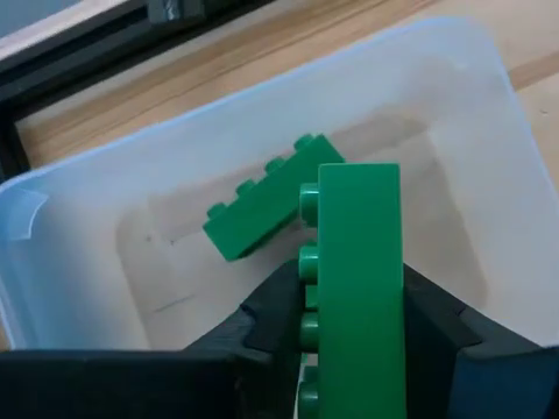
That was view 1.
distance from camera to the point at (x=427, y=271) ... 7 inches
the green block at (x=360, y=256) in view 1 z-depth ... 3 inches
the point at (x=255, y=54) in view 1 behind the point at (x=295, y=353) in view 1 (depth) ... 5 inches
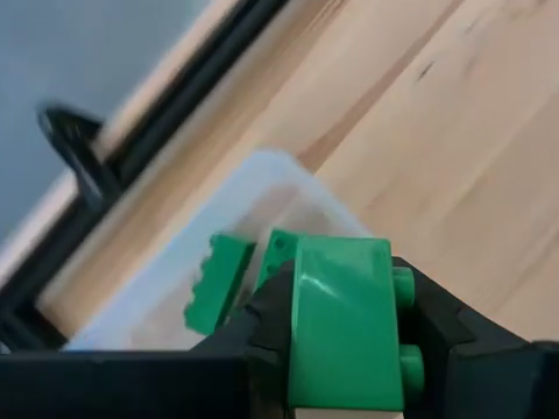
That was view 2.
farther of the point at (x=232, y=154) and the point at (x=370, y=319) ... the point at (x=232, y=154)
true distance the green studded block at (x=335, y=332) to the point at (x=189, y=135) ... 10 inches
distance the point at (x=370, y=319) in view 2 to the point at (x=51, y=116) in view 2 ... 11 inches
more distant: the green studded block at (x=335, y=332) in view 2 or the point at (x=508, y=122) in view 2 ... the point at (x=508, y=122) in view 2
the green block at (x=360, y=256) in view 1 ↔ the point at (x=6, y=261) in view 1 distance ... 5 inches
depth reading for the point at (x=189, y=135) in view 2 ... 11 inches
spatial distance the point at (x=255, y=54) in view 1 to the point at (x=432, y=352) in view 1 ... 7 inches
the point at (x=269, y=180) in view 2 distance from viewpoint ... 11 inches
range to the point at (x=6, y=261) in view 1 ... 6 inches
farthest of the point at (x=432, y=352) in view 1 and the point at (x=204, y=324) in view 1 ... the point at (x=204, y=324) in view 1
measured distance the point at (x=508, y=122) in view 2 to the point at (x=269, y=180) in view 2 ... 7 inches
